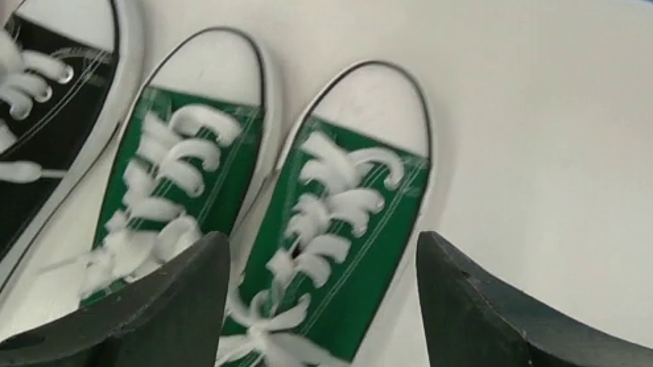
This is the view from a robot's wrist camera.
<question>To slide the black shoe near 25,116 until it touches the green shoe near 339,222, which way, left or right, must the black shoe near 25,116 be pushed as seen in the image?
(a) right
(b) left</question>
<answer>(a)</answer>
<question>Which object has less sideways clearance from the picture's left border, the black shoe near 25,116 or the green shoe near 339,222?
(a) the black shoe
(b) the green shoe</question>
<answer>(a)</answer>
